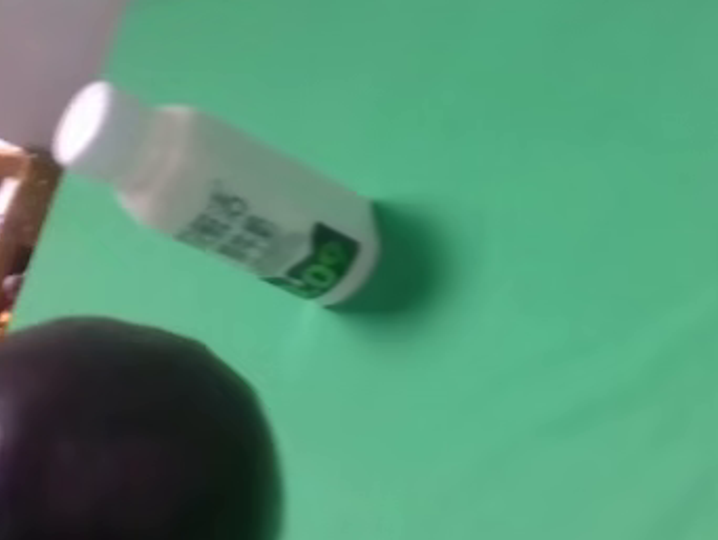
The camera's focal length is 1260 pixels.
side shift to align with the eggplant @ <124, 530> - Left by 3.1 cm.
